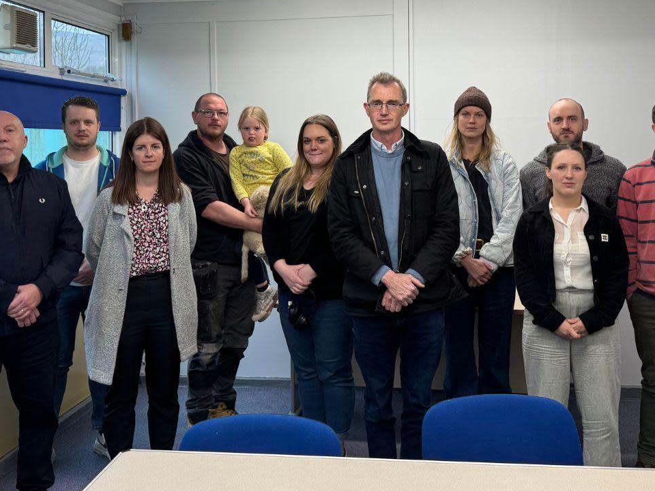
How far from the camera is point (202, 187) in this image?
355 cm

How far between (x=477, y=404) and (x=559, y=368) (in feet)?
3.63

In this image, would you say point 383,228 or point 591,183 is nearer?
point 383,228

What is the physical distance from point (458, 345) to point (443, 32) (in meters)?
2.34

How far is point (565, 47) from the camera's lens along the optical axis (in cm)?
479

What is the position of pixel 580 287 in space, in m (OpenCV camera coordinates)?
(1.02, 0.17, 2.93)

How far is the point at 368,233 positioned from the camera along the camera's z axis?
9.44 ft

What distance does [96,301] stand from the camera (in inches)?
121

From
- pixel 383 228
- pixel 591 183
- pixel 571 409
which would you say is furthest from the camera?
pixel 571 409

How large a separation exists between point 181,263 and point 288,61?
7.95 feet

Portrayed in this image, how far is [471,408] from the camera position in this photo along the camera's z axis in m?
2.00

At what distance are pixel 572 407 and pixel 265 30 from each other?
10.7 feet

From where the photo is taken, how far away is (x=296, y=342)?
3291 mm

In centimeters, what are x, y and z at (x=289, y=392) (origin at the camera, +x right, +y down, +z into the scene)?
(-27, 104, 513)

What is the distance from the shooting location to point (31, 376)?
9.79 ft

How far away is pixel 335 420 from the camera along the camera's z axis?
3.22 m

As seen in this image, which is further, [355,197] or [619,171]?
[619,171]

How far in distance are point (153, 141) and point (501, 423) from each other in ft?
6.25

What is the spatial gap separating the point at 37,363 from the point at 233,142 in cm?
155

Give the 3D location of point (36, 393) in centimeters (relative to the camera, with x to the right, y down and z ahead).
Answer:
(-120, 61, 301)

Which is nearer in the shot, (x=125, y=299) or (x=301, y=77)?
(x=125, y=299)

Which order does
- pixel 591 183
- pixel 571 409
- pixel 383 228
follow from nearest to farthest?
1. pixel 383 228
2. pixel 591 183
3. pixel 571 409

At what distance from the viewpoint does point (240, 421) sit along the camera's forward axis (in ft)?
6.45
